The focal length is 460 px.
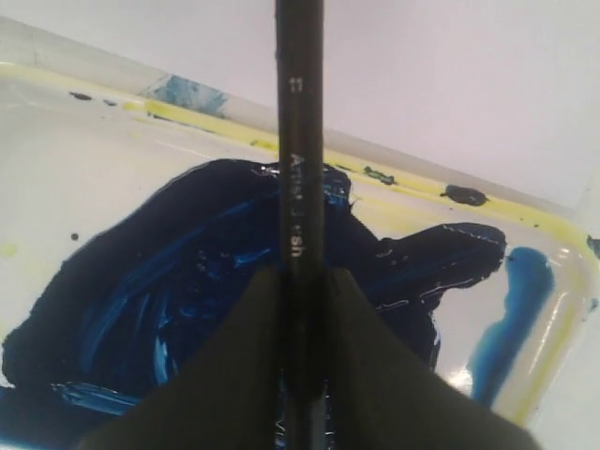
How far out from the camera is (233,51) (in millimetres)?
177

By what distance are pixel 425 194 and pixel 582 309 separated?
0.295ft

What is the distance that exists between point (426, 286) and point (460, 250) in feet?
0.069

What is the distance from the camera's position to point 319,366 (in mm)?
114

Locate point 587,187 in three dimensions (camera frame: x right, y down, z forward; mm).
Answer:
(120, -6, 194)

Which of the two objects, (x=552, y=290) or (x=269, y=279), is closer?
(x=269, y=279)

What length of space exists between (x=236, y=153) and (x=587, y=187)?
0.145m

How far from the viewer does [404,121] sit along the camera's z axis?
18.8cm

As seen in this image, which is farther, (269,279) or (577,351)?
(577,351)

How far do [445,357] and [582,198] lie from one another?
8.9cm

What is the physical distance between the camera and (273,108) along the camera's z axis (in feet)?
0.592

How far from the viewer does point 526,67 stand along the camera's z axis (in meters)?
0.184

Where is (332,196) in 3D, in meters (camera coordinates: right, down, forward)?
(0.014, -0.003, 0.188)

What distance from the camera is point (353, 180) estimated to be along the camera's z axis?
0.187m

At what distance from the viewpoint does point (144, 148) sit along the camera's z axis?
181 mm

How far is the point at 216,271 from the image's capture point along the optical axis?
0.189 m

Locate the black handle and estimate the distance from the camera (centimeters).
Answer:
[298, 169], 10.5 centimeters

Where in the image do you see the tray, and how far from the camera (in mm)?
(56,169), 183 mm
